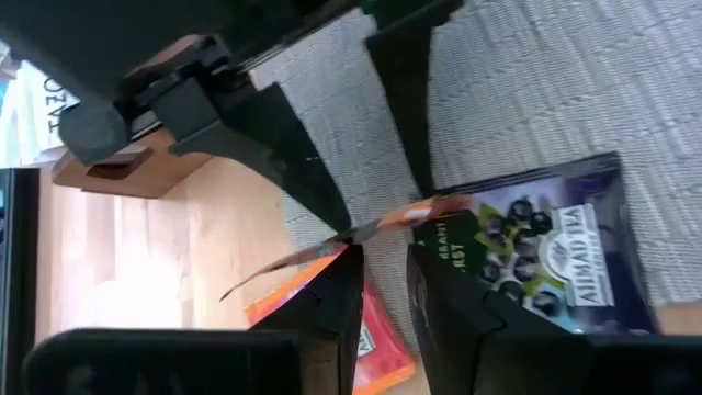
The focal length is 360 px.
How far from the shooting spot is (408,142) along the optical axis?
13.1 centimetres

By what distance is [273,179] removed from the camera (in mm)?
147

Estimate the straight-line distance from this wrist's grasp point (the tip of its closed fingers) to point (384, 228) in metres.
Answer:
0.045

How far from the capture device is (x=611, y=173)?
11.9cm

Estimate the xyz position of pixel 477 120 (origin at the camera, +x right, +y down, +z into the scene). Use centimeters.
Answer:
(5.0, -3.3, 14.4)

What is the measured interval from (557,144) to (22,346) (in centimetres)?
45.4

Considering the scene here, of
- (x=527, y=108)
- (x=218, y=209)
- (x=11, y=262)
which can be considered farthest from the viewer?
(x=11, y=262)

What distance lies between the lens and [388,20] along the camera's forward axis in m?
0.101

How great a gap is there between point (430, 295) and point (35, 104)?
24.1cm

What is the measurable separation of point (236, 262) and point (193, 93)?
113 millimetres

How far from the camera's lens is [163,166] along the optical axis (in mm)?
219

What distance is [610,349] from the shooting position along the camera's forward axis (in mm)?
35

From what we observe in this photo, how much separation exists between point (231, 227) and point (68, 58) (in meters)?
0.154

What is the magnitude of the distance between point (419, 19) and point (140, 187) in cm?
21.1

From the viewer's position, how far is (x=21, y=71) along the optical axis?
207mm

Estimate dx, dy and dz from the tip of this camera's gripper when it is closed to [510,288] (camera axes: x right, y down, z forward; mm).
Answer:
(47, 13, 21)

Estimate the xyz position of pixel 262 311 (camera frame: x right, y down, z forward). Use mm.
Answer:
(-49, 59, 191)

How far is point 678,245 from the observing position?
10.9 cm

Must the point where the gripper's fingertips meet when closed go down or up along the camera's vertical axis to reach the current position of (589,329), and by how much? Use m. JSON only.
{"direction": "down", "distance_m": 0.023}

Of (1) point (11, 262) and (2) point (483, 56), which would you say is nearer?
(2) point (483, 56)

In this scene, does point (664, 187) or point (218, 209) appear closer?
point (664, 187)

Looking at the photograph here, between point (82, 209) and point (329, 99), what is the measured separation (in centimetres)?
26.4

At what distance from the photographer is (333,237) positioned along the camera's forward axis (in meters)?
0.169

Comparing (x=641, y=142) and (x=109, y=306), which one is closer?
(x=641, y=142)

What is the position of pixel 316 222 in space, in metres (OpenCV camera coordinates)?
(-0.019, 0.010, 0.180)

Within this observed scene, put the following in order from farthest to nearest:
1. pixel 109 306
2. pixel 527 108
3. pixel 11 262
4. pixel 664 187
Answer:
pixel 11 262 > pixel 109 306 > pixel 527 108 > pixel 664 187

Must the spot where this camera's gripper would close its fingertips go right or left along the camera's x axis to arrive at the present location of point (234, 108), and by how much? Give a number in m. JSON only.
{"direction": "left", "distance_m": 0.054}
